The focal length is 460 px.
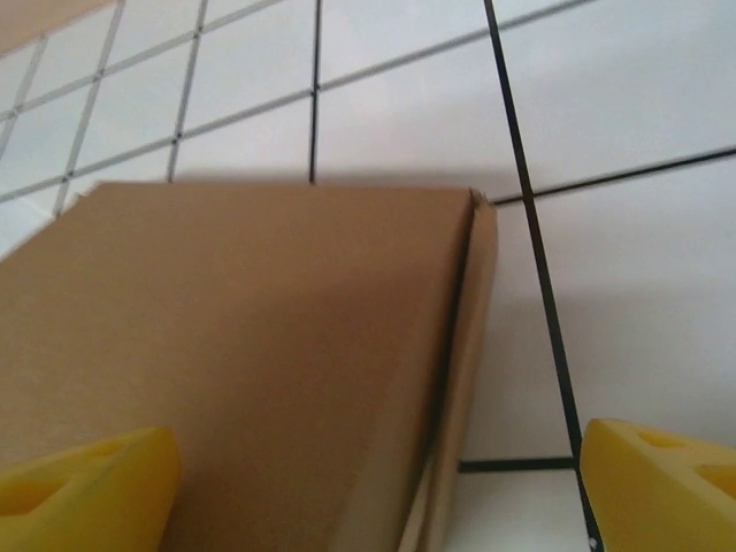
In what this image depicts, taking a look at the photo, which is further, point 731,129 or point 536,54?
point 536,54

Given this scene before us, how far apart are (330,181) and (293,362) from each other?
12.6cm

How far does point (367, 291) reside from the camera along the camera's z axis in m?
0.137

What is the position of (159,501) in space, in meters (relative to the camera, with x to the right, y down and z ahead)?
(-0.040, 0.042, 0.086)

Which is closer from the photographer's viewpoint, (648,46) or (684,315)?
(684,315)

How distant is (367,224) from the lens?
0.527ft

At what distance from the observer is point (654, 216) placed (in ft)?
0.532

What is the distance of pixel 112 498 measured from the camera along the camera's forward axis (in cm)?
7.1

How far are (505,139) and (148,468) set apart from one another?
18.1cm

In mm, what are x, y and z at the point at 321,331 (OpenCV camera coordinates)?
(-13, 15, 130)

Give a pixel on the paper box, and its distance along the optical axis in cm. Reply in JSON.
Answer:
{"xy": [253, 345], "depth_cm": 13.2}

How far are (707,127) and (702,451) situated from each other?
0.476ft

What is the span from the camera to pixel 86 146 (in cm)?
33.0

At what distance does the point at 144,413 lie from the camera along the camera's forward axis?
0.405 feet

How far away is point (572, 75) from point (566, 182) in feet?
0.182

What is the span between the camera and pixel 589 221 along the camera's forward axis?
0.171 metres

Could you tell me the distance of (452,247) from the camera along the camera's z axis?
0.476 feet

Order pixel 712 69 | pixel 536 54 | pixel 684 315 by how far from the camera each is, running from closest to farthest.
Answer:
pixel 684 315 < pixel 712 69 < pixel 536 54
